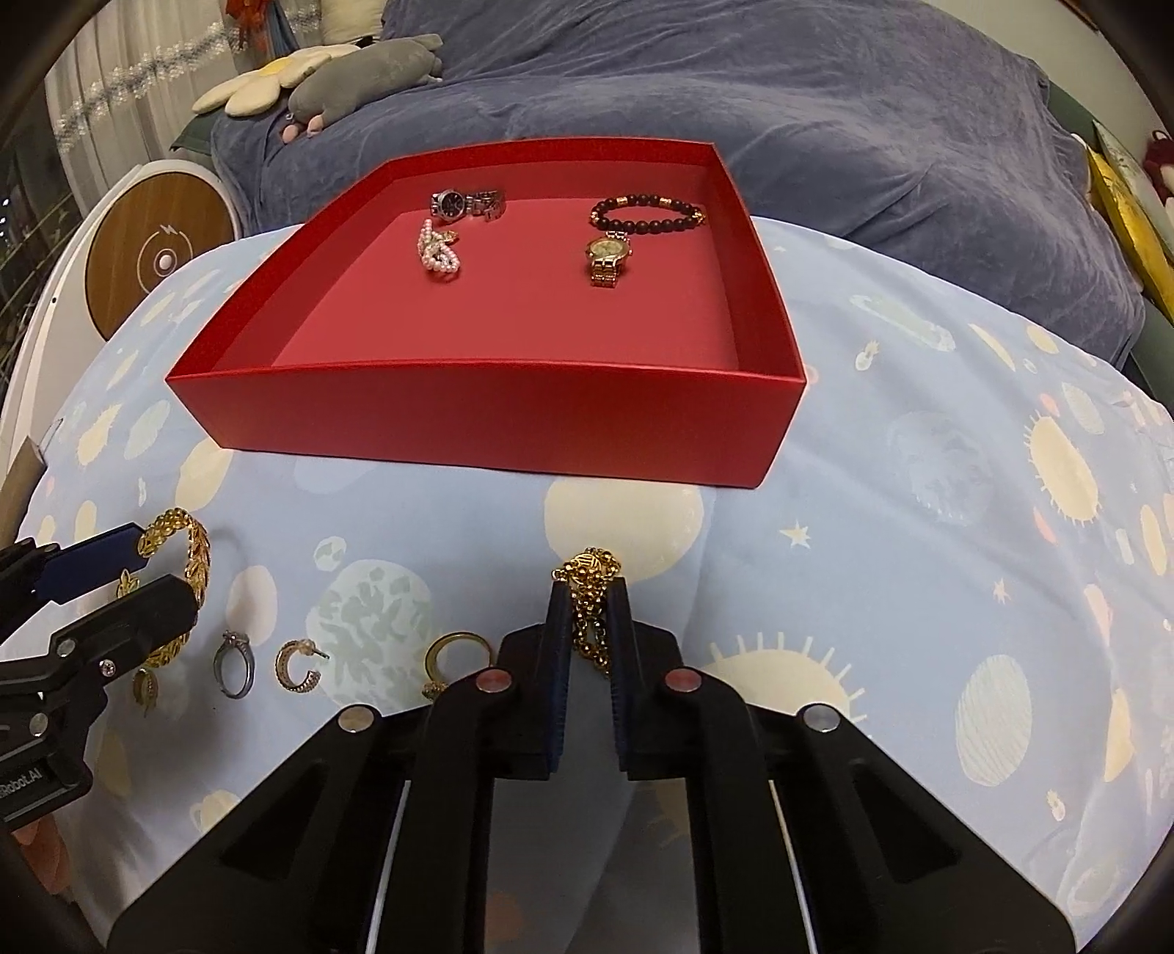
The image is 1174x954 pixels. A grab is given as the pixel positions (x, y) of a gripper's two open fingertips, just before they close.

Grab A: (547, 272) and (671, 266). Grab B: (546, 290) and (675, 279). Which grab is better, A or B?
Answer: A

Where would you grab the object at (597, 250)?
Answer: [[566, 269], [652, 266]]

